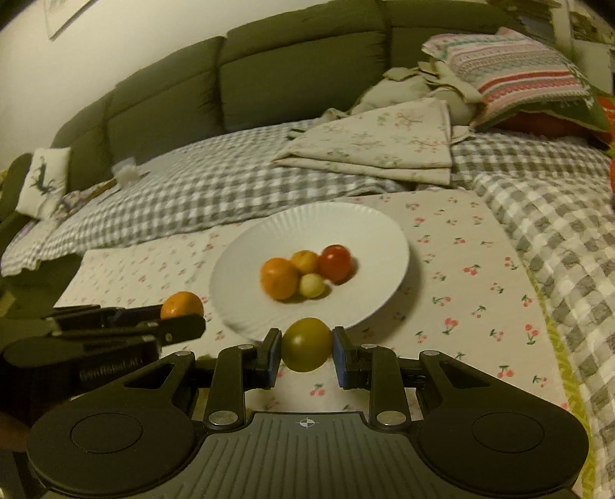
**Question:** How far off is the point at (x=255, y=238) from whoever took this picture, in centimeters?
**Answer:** 35.8

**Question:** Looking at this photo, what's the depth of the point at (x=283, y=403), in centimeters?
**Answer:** 21.6

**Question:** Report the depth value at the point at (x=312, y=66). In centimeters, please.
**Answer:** 73.0

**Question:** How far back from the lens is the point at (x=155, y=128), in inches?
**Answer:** 35.6

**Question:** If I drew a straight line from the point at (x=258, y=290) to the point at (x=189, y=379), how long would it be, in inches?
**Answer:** 9.3

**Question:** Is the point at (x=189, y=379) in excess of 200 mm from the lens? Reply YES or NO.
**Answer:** NO.

